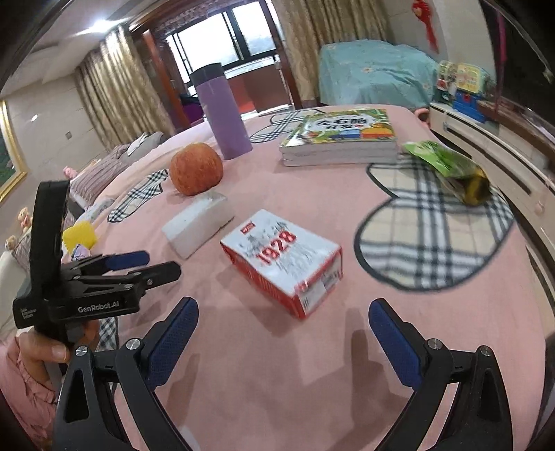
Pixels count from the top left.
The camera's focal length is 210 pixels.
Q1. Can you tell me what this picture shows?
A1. A black gripper reaches over a pinkish table toward a red and white box, with a round orange object, a purple bottle and a stack of books behind it, and a hand holding a camera on the left.

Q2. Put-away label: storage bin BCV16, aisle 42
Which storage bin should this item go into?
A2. It should go into storage bin BCV16.

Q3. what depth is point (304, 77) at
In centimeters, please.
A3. 170.6

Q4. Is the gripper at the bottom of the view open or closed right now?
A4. The gripper is open.

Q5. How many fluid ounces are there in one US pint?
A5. 16 fluid ounces

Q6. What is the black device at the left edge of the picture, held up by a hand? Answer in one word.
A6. Camera

